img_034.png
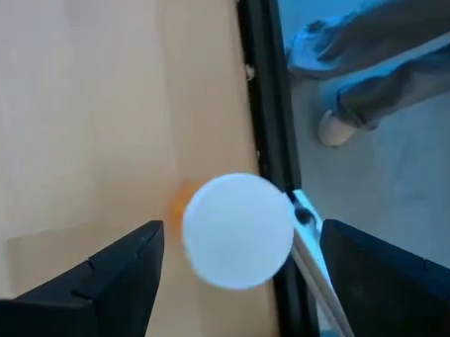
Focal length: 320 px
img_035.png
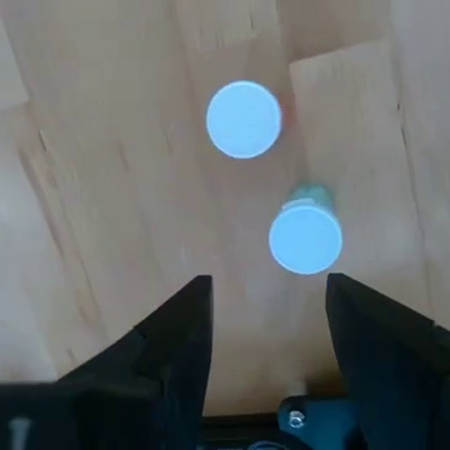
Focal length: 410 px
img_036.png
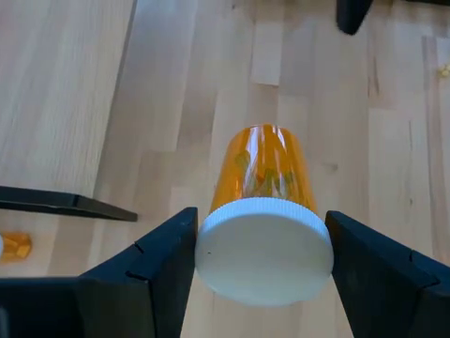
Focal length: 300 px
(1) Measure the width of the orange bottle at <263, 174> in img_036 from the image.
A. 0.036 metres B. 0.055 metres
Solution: A
